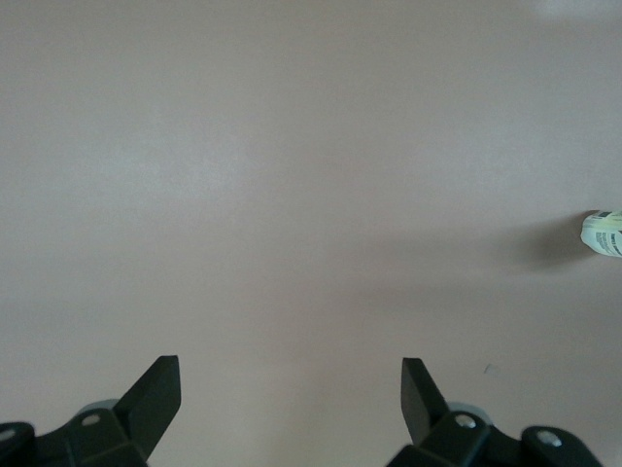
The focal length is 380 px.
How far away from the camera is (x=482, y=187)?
611 millimetres

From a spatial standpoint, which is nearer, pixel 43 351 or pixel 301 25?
pixel 301 25

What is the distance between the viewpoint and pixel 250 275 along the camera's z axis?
614 millimetres

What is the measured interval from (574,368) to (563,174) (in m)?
0.34

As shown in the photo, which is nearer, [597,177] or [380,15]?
[380,15]

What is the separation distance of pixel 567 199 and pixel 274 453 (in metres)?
0.65

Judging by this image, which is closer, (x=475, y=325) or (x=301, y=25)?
(x=301, y=25)

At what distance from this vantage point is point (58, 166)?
587mm

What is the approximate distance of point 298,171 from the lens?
599mm

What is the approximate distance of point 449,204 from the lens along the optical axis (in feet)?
2.01

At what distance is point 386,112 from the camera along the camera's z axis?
1.948ft

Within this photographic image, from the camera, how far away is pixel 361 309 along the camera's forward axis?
62.5 centimetres

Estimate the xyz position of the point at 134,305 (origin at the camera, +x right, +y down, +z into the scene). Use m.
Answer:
(-0.294, 0.112, 0.613)

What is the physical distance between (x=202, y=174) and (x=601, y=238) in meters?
0.64

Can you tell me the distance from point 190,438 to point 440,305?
482mm

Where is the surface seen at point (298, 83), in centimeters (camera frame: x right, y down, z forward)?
(-2.4, -24.1, 58.5)

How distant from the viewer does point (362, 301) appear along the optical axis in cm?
62.4

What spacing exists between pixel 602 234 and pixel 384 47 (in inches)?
17.64

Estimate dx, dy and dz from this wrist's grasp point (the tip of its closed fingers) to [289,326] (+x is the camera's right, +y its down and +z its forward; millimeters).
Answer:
(-31, 84, 460)

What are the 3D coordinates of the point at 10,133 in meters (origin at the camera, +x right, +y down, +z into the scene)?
(-0.472, -0.161, 0.580)

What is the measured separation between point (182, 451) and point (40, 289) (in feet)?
1.18

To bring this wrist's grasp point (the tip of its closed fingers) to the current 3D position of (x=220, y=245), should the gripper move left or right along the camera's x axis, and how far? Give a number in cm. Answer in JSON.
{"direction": "left", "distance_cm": 14.1}

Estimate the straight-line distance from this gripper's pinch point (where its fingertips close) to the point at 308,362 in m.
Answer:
0.49

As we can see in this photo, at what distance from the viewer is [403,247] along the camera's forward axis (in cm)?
61.7

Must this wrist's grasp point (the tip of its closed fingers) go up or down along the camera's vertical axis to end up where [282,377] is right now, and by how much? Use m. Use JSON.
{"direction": "down", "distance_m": 0.174}
